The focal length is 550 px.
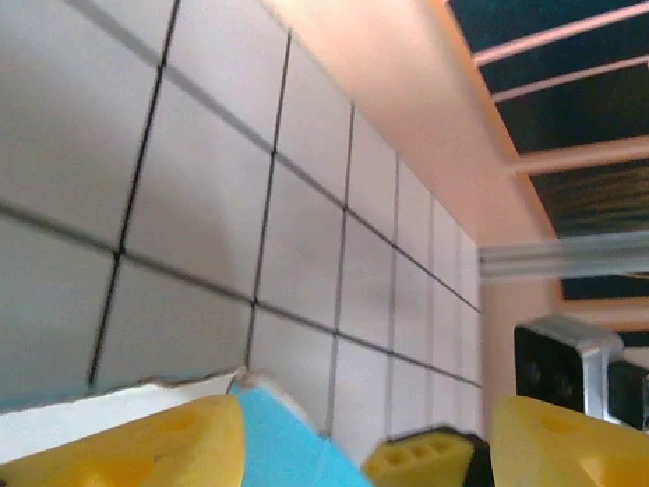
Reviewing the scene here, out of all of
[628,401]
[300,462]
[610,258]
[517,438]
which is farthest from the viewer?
[610,258]

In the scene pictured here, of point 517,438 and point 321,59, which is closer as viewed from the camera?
point 517,438

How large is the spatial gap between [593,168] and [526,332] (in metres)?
0.381

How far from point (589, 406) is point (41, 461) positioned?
20.0cm

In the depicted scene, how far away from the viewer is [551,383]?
0.227m

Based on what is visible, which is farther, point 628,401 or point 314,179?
point 314,179

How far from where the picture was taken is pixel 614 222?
0.675 m

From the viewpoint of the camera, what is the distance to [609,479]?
6.9 cm

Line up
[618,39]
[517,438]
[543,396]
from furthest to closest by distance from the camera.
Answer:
[618,39], [543,396], [517,438]

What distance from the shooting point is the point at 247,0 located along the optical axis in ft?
1.152

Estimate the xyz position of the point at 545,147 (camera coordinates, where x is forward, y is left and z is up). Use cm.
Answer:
(51.7, -21.3, 9.3)

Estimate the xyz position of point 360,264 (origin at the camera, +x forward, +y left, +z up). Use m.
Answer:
(0.457, -0.030, -0.017)

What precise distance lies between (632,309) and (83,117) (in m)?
0.707

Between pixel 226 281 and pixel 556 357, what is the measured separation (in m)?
0.176

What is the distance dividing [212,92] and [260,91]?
47mm

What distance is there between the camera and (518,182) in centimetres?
59.2

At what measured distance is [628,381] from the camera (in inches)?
8.14

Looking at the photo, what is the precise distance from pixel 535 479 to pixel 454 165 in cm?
51.6

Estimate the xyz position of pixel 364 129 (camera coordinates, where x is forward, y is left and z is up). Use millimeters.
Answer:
(490, -37, 103)

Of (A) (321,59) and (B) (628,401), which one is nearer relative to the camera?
(B) (628,401)

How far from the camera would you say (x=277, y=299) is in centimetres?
35.2

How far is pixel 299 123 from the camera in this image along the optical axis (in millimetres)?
395

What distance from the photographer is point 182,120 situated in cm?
29.2
